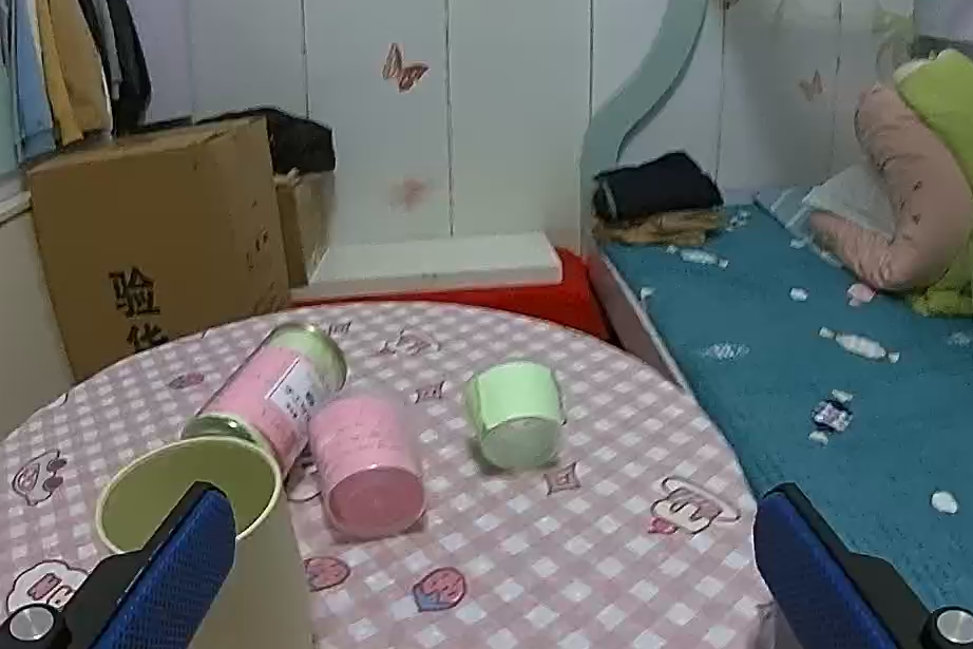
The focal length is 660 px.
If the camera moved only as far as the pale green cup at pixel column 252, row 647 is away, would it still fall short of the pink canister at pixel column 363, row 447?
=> yes
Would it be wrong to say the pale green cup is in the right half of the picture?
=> yes
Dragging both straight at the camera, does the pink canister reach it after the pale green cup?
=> yes
